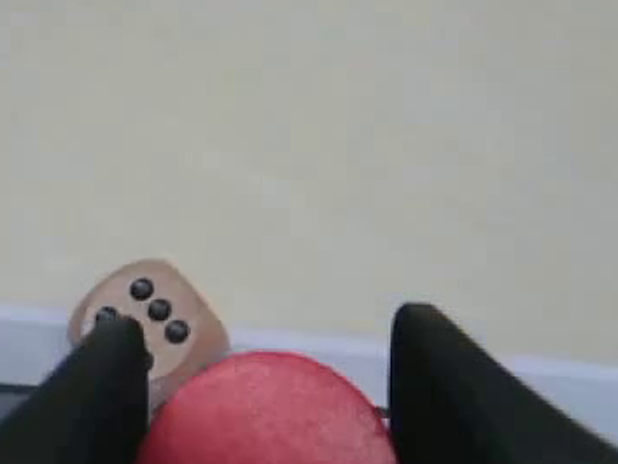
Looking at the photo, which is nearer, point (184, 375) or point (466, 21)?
point (184, 375)

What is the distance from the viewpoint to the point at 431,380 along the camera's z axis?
9.9cm

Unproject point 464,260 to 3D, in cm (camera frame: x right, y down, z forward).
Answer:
(4.0, 0.7, 23.0)

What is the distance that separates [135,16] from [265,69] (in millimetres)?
44

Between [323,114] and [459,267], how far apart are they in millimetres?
57

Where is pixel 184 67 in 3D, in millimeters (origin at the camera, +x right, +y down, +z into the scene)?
(-36, -48, 249)

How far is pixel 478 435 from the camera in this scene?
8.5 centimetres

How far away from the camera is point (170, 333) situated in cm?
18.8

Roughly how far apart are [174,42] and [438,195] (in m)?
0.09

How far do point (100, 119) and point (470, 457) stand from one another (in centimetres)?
18.0

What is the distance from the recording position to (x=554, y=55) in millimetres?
254

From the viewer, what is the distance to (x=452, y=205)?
23.5 centimetres

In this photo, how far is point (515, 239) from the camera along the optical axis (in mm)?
232

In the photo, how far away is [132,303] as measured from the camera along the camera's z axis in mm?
191

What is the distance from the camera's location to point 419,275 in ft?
0.75

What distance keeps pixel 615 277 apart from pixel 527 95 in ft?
0.18

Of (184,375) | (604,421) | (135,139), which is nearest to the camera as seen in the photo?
(184,375)

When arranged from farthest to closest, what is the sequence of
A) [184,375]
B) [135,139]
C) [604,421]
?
1. [135,139]
2. [604,421]
3. [184,375]

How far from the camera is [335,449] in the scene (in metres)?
0.11

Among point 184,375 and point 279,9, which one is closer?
point 184,375

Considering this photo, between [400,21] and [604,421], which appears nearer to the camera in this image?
[604,421]

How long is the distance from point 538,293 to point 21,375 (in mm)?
132

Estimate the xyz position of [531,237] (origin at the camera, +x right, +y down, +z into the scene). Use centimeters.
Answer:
(5.8, 0.1, 23.2)
